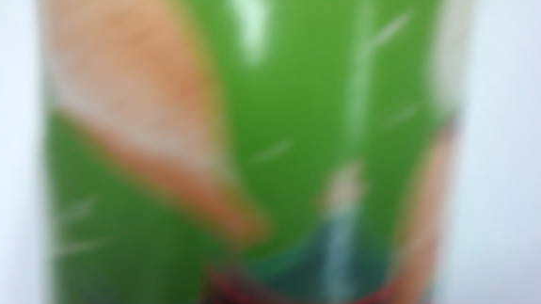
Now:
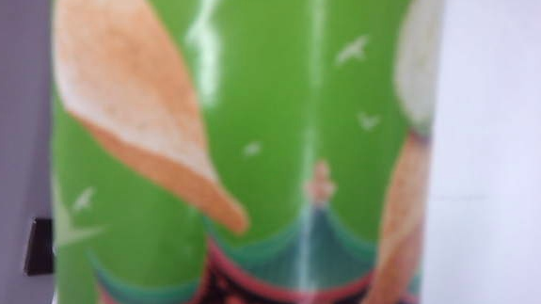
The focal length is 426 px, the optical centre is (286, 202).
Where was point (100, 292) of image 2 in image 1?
moved
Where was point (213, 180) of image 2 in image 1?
moved
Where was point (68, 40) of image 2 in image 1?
moved
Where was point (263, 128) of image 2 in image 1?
moved
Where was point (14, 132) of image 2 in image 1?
out of view
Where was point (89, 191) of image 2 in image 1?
moved
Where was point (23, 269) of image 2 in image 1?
out of view
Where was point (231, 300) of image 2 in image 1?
moved
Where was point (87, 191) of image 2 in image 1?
moved
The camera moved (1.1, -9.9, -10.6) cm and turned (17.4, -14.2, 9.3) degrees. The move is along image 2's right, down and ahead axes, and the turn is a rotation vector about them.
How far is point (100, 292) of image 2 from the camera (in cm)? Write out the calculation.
Match in image 1: it moved, so can't triangulate
Depth by eye ≈ 5.0 cm
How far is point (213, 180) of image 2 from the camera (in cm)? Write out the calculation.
Match in image 1: it moved, so can't triangulate
Depth by eye ≈ 4.7 cm
